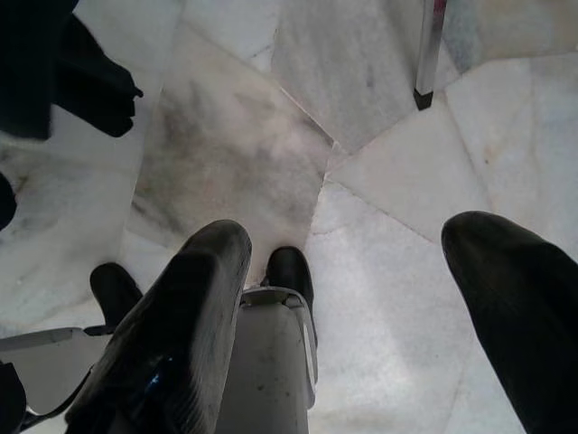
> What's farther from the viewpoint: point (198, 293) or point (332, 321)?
point (332, 321)
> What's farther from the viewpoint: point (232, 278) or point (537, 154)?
point (537, 154)
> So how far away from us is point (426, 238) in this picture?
0.617 metres
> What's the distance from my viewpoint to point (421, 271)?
0.620 metres
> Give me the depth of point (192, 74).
0.595 metres
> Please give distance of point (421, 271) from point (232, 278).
0.594 metres
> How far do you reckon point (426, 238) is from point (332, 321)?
0.212 metres
